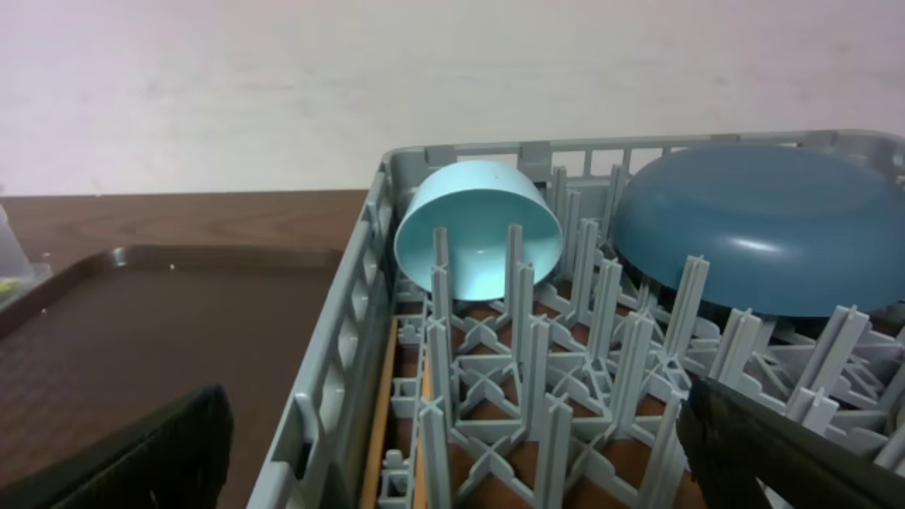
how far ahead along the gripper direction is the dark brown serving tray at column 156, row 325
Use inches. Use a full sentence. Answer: Ignoring sideways offset, the dark brown serving tray at column 156, row 325 is ahead of the fingertips along the gripper's axis by 9.8 in.
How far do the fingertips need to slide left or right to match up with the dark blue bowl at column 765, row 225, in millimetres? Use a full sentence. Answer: Lining my fingers up with the dark blue bowl at column 765, row 225 takes a sideways move of 196 mm to the right.
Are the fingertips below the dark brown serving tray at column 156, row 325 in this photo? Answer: Yes.
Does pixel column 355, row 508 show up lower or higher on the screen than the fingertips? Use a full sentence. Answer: Pixel column 355, row 508 is lower in the picture.
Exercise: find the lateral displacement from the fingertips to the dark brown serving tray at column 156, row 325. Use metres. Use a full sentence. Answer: The lateral move that lines the hand up with the dark brown serving tray at column 156, row 325 is 0.248 m to the left.
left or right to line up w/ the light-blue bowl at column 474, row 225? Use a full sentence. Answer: Relative to the end effector, the light-blue bowl at column 474, row 225 falls on the right.
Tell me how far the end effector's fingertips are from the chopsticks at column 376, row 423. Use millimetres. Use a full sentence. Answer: The separation between the fingertips and the chopsticks at column 376, row 423 measures 196 mm.
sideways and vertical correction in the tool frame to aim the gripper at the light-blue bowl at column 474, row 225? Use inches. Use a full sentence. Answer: The sideways and vertical offset from the gripper's axis to the light-blue bowl at column 474, row 225 is 0.7 in to the right and 2.3 in down.
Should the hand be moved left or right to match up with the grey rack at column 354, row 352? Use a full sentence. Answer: In the photo, the grey rack at column 354, row 352 is found to the left of the gripper.
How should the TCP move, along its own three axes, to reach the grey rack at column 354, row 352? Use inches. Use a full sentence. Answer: In the tool frame, the offset from the fingertips to the grey rack at column 354, row 352 is 2.1 in to the left, 3.4 in down and 5.5 in forward.
